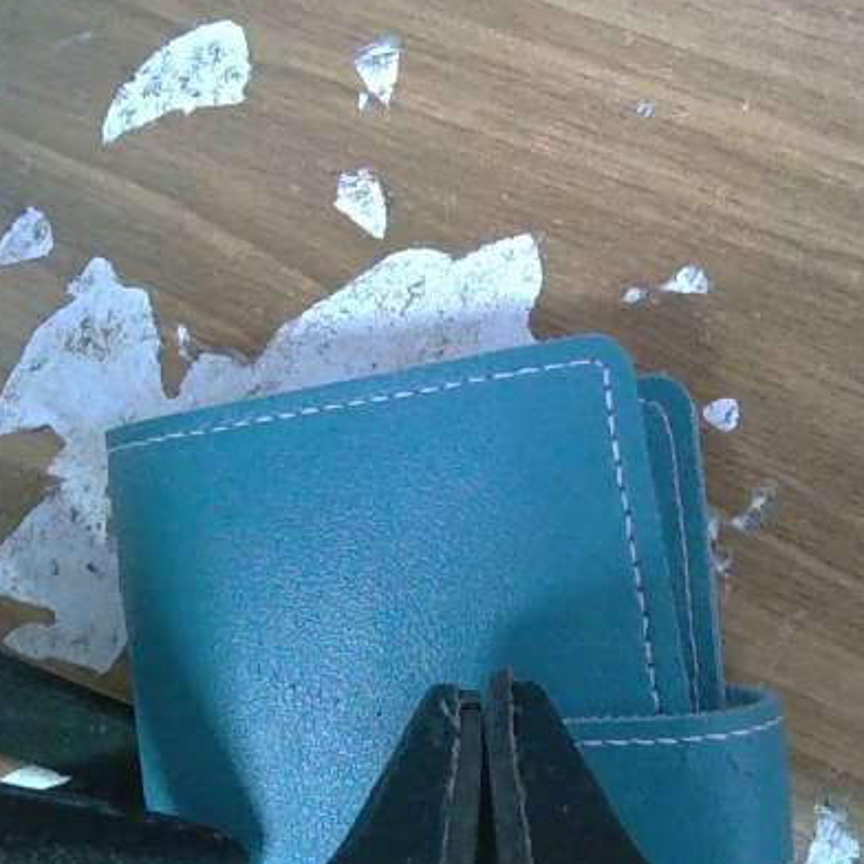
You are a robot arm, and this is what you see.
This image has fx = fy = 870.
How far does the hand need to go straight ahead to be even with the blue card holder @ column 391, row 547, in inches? Approximately 0.6 inches.
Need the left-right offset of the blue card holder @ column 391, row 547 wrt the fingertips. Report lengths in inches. 0.4 inches to the left.
